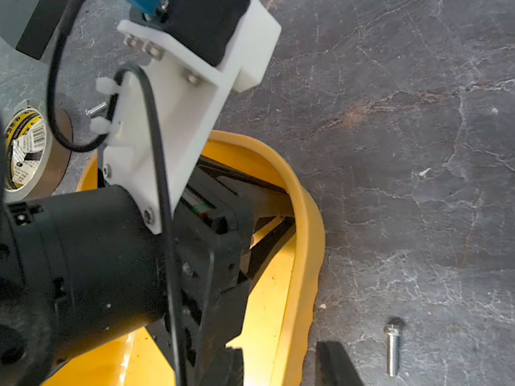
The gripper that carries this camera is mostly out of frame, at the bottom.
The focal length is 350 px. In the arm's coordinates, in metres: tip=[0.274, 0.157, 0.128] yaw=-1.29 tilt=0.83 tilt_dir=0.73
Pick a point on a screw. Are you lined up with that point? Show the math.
Screw: pixel (393, 328)
Going straight down, the gripper lands at: (370, 324)
Offset right in the image ≈ 0.013 m
Offset up in the image ≈ -0.001 m
Image right, in the arm's axes = (cos(yaw), sin(yaw)) = (cos(-1.29), sin(-1.29)) = (0.277, -0.961)
Image up, in the arm's axes = (-sin(yaw), cos(yaw)) = (0.961, 0.277)
Move = offset right * image right + offset up * image up = 0.013 * (0.277, -0.961) + (-0.001) * (0.961, 0.277) = (0.003, -0.013) m
Target = tip + move = (0.274, 0.157) + (0.003, -0.013) = (0.277, 0.144) m
Distance to move = sqrt(0.003^2 + (-0.013)^2) = 0.013 m
Lined up (within 0.02 m)? 0.013 < 0.02, so yes
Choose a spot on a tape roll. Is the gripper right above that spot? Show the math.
Tape roll: pixel (36, 155)
Going straight down, the gripper lands at: (370, 324)
Offset right in the image ≈ -0.329 m
Offset up in the image ≈ 0.132 m
Image right, in the arm's axes = (cos(yaw), sin(yaw)) = (cos(-1.29), sin(-1.29)) = (0.277, -0.961)
Image up, in the arm's axes = (-sin(yaw), cos(yaw)) = (0.961, 0.277)
Move = offset right * image right + offset up * image up = -0.329 * (0.277, -0.961) + 0.132 * (0.961, 0.277) = (0.036, 0.353) m
Target = tip + move = (0.274, 0.157) + (0.036, 0.353) = (0.310, 0.510) m
Distance to move = sqrt(0.036^2 + 0.353^2) = 0.355 m
Lined up (within 0.02 m)? 0.355 >= 0.02, so no
